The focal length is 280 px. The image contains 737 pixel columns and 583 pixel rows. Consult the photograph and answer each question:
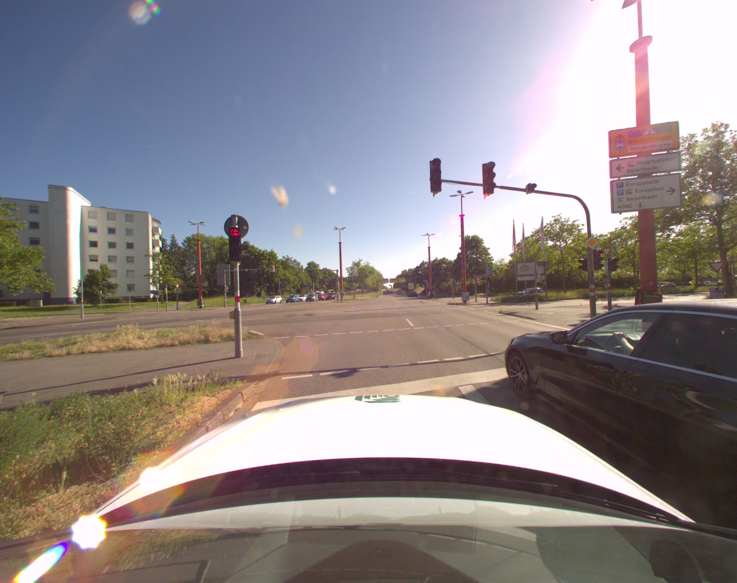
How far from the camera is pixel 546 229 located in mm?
37404

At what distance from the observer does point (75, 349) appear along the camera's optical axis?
827 centimetres

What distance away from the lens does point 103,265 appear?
45064mm

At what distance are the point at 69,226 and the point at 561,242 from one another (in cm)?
7935

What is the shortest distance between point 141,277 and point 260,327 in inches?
2389

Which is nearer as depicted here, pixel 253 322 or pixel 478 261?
pixel 253 322

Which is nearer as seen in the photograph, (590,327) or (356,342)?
(590,327)

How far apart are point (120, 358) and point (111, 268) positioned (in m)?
65.1

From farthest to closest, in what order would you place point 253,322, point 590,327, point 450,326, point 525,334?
1. point 253,322
2. point 450,326
3. point 525,334
4. point 590,327

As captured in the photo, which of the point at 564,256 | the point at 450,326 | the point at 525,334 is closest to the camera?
the point at 525,334

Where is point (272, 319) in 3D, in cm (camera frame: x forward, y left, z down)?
(1639, 599, 176)

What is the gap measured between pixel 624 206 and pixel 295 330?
13022 mm

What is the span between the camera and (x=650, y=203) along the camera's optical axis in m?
9.45

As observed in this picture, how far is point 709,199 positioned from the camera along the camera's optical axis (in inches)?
839

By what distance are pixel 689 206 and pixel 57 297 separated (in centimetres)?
8399

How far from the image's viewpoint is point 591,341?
9.66 feet

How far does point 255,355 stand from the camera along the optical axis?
7.00 meters

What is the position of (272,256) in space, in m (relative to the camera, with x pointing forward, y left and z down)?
(66.60, 24.45, -8.00)

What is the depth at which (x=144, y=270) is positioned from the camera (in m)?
56.6

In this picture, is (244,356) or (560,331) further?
(244,356)

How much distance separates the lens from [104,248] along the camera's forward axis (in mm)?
53575

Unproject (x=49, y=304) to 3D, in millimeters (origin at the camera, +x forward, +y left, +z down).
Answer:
(48038, 56410, 2531)

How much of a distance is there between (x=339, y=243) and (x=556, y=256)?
1300 inches
